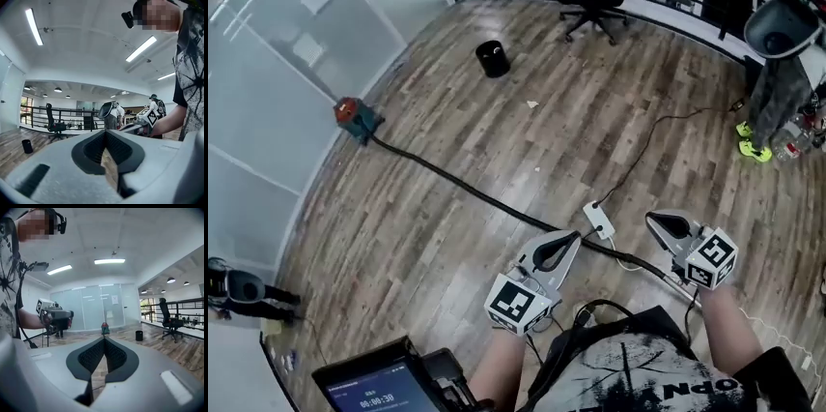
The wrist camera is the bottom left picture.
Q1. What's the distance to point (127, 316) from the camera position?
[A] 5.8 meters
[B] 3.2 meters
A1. B

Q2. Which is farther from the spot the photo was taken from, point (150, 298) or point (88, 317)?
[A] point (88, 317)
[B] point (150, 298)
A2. B

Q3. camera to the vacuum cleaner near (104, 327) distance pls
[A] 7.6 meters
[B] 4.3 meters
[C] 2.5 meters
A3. C

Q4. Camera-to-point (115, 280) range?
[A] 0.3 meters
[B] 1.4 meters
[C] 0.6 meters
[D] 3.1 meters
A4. D

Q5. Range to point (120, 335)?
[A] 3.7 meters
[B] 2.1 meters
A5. B

